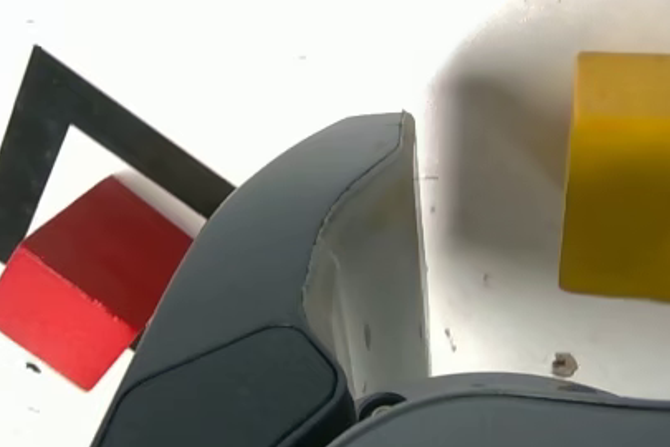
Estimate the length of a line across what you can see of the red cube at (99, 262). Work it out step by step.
Physical size ≈ 5.5 cm
Edge pixels: (31, 352), (145, 204)
Size in pixels = √((145 - 31)² + (352 - 204)²) = 187 px
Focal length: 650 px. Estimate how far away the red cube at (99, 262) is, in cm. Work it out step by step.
Distance from the camera = focal length · physical size / size in pixels = 650 · 5.5 / 187 = 19.1 cm
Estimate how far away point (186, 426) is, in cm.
6.6
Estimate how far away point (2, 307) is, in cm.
18.7
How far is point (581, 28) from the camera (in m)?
0.150
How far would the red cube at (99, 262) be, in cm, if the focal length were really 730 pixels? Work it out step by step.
Distance from the camera = focal length · physical size / size in pixels = 730 · 5.5 / 187 = 21.5 cm
